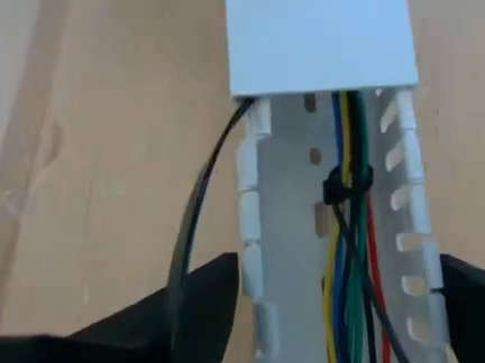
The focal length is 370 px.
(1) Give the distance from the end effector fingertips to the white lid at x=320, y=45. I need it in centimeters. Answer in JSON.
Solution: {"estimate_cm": 6.4}
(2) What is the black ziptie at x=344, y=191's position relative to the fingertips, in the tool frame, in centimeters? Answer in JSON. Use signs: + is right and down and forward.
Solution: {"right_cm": 0.8, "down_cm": -1.8, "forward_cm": 1.9}
